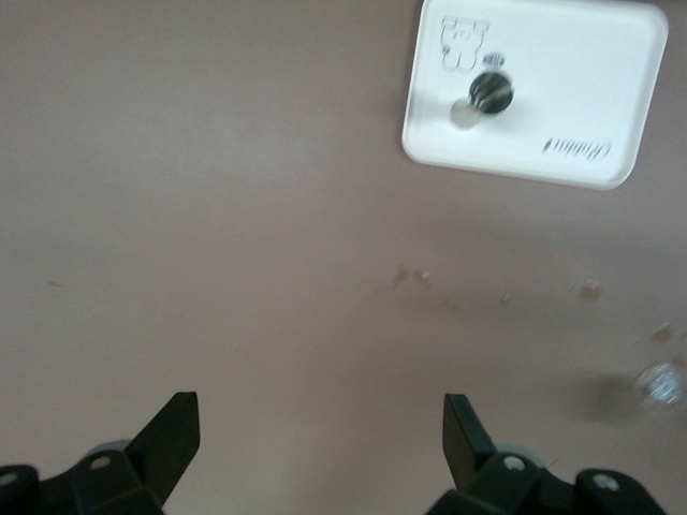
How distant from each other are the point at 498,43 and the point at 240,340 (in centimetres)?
54.1

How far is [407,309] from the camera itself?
60.2 centimetres

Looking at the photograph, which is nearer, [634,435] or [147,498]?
[147,498]

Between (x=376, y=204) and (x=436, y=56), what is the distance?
0.206 meters

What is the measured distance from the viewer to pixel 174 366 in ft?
2.076

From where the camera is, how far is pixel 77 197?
1.942ft

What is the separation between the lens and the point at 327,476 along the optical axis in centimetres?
65.6

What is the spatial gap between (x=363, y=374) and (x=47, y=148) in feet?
1.824

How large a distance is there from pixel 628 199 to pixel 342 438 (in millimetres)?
536

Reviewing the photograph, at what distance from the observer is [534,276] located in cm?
58.6

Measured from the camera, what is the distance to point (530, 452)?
2.076 feet

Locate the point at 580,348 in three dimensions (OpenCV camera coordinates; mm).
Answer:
(340, 126, 602)

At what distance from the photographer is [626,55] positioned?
528 millimetres

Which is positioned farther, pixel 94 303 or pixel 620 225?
pixel 94 303

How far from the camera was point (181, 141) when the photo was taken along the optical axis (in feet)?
1.876

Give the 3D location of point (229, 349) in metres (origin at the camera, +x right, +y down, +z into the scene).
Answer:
(-0.177, 0.131, 0.624)

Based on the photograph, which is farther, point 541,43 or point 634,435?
point 634,435

